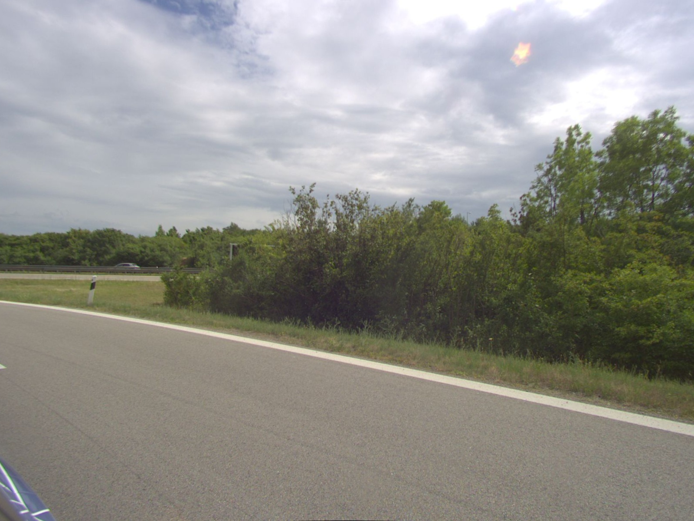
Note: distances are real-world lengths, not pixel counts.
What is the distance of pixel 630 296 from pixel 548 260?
10.4 feet

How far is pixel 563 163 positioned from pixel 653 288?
8.80 m

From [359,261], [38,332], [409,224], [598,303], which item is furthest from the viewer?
[409,224]

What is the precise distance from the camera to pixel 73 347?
7.91 meters

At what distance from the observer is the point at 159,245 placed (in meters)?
70.1

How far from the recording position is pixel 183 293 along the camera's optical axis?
958 inches

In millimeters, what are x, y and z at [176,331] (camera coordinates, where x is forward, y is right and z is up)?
(9565, -3764, -1508)

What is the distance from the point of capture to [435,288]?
50.9 ft

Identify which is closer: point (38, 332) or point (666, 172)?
point (38, 332)

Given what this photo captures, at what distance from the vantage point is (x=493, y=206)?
18499mm

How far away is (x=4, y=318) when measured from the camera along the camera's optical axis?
1240 centimetres

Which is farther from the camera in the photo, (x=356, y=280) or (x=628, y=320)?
(x=356, y=280)

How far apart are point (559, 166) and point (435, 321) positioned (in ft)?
34.0

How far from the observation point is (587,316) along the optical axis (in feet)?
35.7

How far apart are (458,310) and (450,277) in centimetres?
102

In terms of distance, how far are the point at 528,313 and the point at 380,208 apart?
602 centimetres

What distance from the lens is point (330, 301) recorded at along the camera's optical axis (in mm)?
14869

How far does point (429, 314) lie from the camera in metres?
13.5

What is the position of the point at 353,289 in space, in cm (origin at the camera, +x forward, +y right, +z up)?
(1303, 21, -86)

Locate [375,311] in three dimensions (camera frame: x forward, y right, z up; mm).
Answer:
(13405, 887, -1537)

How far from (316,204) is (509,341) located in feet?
26.6

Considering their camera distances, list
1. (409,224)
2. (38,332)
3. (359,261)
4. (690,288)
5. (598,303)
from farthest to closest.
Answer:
(409,224) → (359,261) → (598,303) → (38,332) → (690,288)

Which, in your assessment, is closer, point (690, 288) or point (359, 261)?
point (690, 288)
